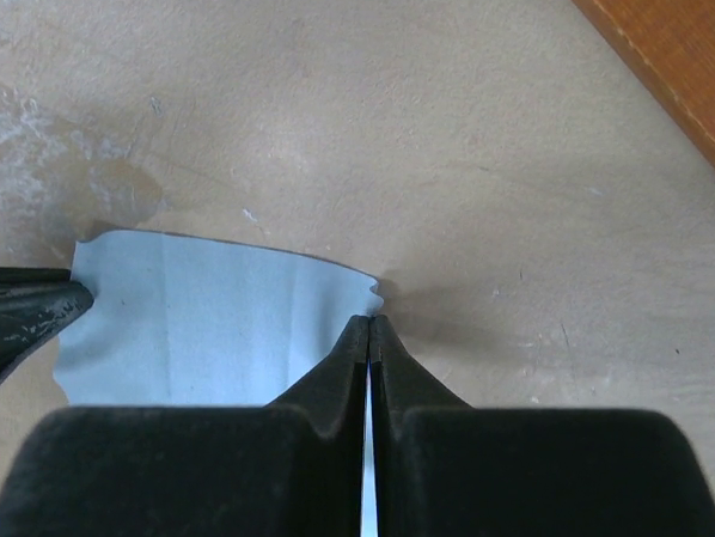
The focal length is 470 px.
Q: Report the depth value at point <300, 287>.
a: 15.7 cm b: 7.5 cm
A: a
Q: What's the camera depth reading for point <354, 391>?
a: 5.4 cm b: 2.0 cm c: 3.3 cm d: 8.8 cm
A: d
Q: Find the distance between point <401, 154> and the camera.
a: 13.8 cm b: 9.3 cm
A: a
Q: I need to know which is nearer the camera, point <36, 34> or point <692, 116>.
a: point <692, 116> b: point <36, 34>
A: a
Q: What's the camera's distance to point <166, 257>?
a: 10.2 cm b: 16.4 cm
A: b
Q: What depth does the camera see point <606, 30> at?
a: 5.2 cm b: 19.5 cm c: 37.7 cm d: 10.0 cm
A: d
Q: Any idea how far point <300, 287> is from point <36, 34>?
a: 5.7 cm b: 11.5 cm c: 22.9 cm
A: b
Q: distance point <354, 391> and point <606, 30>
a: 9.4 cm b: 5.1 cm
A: a
